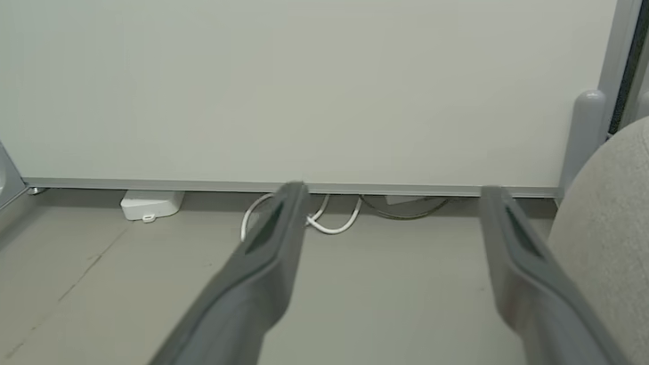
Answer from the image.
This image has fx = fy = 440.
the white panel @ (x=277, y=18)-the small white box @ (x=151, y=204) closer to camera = white panel
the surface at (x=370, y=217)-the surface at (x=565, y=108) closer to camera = surface at (x=565, y=108)
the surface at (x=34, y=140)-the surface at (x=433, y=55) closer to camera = surface at (x=433, y=55)
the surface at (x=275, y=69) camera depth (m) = 0.625
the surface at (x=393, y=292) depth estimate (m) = 0.627
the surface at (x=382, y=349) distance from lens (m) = 0.556
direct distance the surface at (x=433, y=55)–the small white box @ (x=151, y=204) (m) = 0.566
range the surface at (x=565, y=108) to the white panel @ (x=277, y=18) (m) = 0.409
